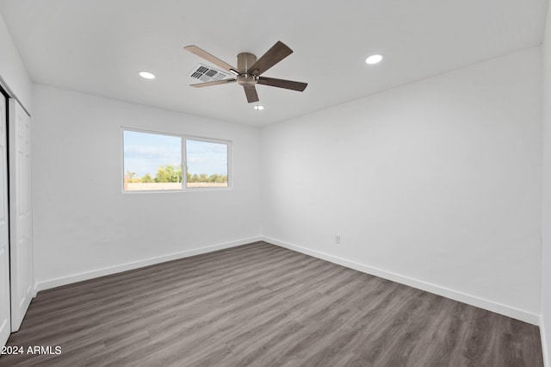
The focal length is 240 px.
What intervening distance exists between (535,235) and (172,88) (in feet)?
13.7

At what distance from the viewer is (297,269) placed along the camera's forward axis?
3.62 m

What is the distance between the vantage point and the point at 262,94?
330 cm

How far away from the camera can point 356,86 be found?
10.0 ft

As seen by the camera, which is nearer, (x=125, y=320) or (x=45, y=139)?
(x=125, y=320)

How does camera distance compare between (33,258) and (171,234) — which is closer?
(33,258)

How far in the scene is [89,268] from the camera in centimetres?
327

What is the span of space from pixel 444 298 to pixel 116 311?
3539 millimetres

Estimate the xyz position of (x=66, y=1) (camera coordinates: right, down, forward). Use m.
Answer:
(-1.40, -1.22, 1.60)

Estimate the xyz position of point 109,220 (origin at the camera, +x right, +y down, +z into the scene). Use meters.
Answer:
(-2.37, 0.52, 3.43)

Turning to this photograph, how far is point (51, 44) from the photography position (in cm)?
209

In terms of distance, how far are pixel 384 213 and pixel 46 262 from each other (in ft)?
14.4

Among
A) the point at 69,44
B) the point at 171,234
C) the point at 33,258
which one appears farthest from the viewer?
the point at 171,234

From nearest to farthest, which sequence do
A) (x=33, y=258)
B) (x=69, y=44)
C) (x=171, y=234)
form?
(x=69, y=44) < (x=33, y=258) < (x=171, y=234)

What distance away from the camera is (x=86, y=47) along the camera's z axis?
7.01ft

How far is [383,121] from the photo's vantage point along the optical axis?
3.26 meters

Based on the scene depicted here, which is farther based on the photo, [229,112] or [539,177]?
[229,112]

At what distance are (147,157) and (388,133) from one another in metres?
3.65

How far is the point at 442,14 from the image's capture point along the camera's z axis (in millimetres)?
1745

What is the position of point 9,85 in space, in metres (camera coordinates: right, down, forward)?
(-2.13, -0.78, 1.91)

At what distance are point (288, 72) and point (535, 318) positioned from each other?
3.34 metres

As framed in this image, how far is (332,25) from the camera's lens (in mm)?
1863

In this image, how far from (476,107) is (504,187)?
86 centimetres
